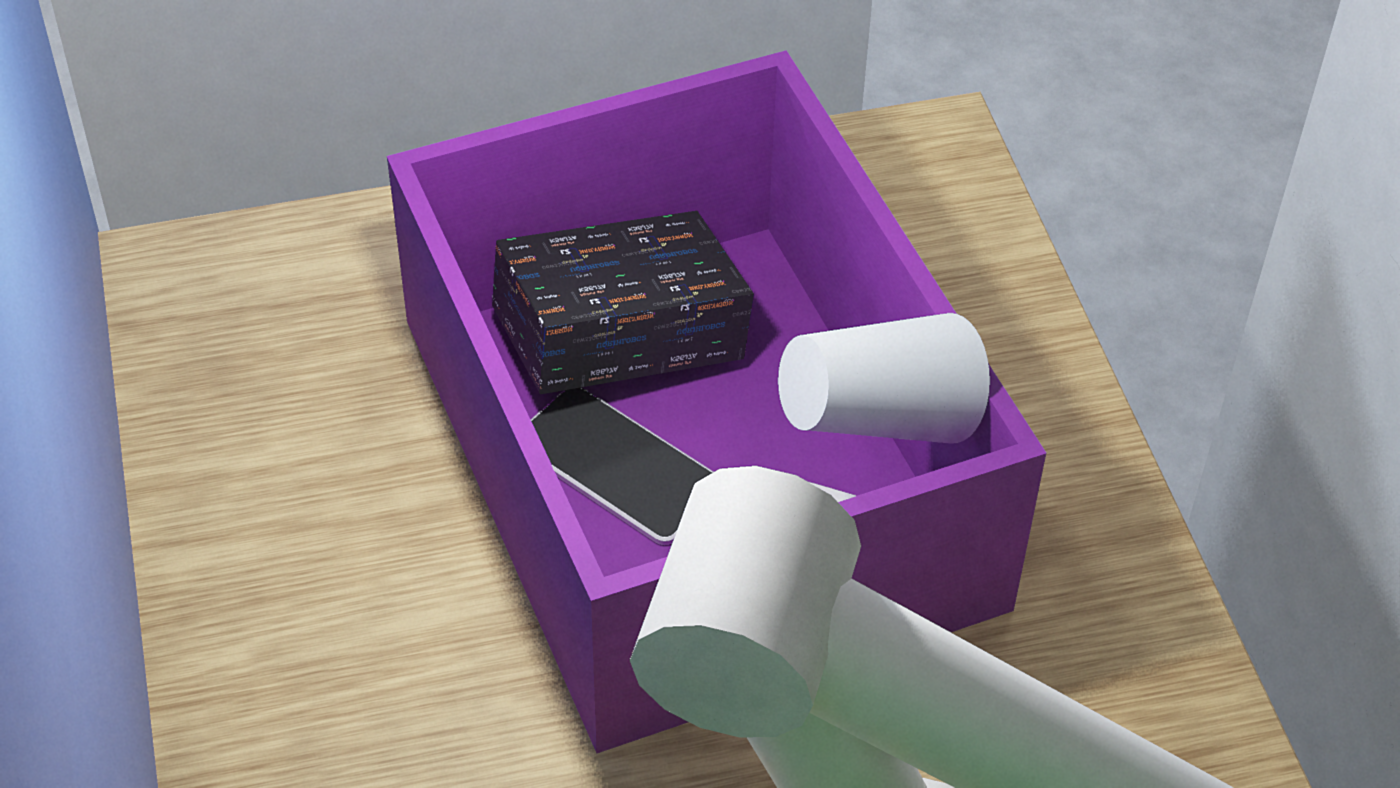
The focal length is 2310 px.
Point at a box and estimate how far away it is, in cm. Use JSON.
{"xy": [620, 301], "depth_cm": 161.2}
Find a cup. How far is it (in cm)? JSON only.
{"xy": [889, 380], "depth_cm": 142.2}
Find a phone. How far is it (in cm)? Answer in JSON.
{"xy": [618, 463], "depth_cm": 161.7}
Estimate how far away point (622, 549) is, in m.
1.579
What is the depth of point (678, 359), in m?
1.648
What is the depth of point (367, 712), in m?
1.495
